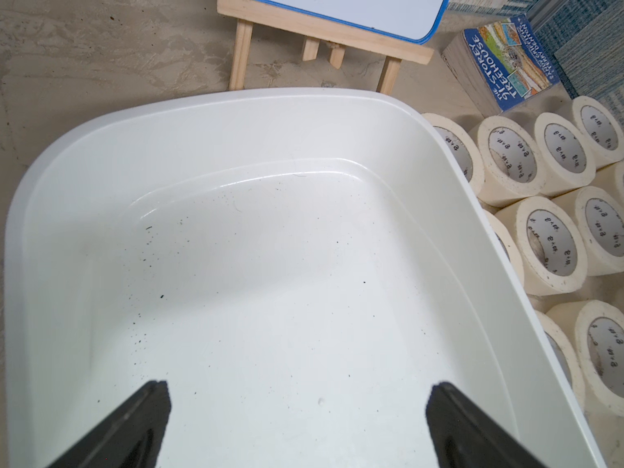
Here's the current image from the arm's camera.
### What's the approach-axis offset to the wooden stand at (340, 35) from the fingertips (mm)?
246 millimetres

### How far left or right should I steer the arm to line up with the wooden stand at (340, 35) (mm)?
35 millimetres to the right

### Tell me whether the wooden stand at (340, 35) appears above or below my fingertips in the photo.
above

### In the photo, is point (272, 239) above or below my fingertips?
above

